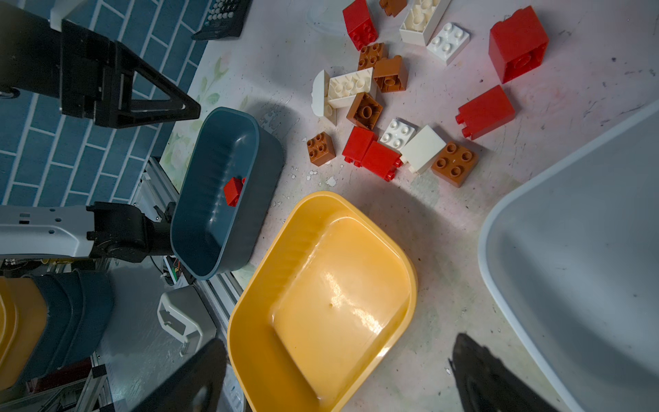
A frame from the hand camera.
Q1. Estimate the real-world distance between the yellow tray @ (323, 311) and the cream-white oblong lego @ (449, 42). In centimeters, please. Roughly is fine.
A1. 33 centimeters

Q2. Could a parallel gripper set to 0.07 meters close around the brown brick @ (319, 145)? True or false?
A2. True

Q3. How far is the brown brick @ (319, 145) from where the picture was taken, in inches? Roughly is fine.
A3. 13 inches

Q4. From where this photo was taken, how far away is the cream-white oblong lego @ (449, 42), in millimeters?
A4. 259 millimeters

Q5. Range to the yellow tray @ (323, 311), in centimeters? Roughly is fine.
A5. 30 centimeters

